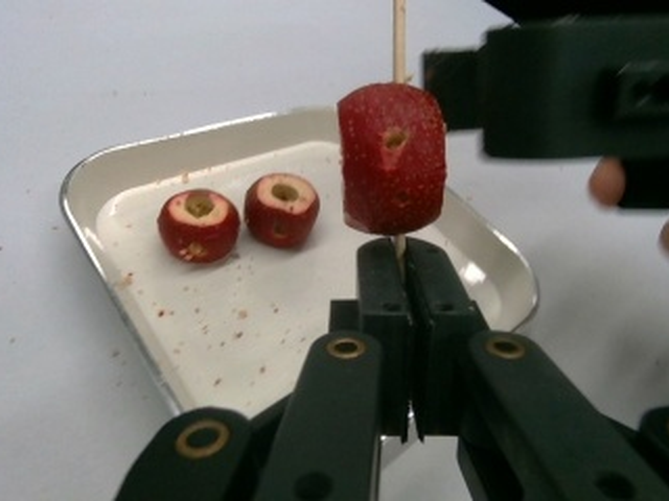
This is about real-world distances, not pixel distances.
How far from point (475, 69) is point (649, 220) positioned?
220mm

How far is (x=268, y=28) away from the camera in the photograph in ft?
1.08

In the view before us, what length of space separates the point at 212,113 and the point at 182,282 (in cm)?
11.6

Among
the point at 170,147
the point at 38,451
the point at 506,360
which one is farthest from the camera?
the point at 170,147

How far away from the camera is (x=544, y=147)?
0.253 ft

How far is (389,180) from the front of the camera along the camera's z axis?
8.0 centimetres

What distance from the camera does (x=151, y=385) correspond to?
0.14 m

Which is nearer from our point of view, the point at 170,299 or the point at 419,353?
the point at 419,353

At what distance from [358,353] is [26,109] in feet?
0.73

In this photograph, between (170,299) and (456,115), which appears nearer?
(456,115)

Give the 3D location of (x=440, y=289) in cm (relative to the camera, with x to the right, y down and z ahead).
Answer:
(1.9, 0.7, 8.1)

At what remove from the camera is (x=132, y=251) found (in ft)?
0.56

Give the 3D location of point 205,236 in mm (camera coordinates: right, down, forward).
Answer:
(-46, -5, 164)

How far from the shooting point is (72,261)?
166mm

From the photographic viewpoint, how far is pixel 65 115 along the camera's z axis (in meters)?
0.22

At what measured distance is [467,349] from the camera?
0.07 m
